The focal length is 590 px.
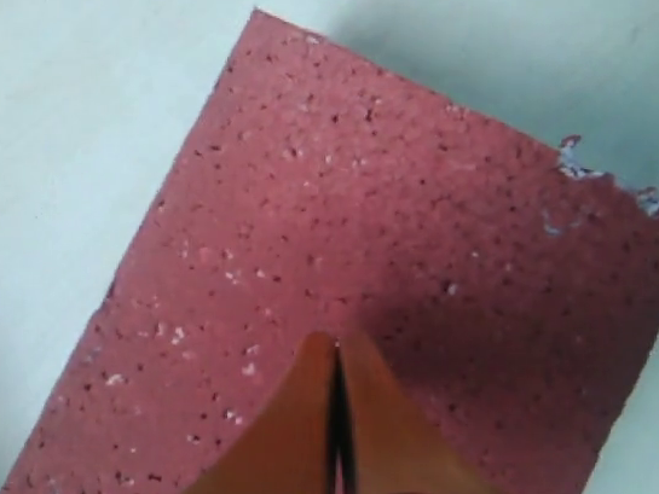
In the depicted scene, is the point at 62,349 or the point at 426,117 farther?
the point at 62,349

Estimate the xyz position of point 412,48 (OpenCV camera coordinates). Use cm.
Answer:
(2.7, -6.5, 19.2)

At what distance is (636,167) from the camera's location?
0.591 feet

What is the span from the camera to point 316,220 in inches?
5.07

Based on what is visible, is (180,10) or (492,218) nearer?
(492,218)

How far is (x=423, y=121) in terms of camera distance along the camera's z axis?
4.88 inches

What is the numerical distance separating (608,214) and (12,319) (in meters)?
0.188

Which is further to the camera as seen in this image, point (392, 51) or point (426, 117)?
point (392, 51)

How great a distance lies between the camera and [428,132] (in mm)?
124

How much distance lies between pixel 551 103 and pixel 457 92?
0.029 m

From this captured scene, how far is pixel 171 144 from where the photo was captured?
0.660 feet

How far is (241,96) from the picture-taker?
132 mm

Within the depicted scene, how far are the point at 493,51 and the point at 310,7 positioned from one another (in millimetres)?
62

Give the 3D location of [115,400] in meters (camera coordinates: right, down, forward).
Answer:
(-0.047, 0.034, 0.133)

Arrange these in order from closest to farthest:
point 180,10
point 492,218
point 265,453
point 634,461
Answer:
point 265,453 → point 492,218 → point 634,461 → point 180,10

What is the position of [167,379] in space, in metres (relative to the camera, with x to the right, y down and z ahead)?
(-0.035, 0.029, 0.132)

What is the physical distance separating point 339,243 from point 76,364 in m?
0.064

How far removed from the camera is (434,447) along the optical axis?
77 mm

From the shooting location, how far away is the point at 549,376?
12.1 cm

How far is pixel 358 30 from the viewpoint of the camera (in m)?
0.195

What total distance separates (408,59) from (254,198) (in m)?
0.090

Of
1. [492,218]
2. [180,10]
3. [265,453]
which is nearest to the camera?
[265,453]
